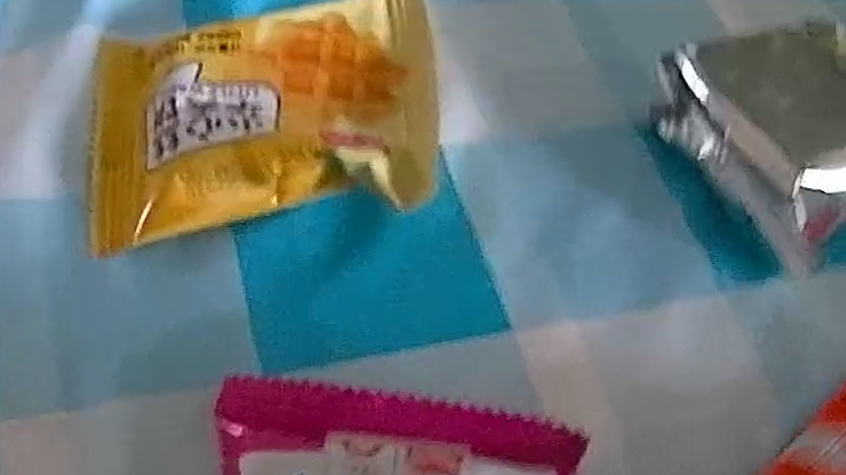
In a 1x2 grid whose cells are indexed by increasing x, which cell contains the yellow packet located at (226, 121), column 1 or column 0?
column 0

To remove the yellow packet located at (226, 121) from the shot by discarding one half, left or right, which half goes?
left

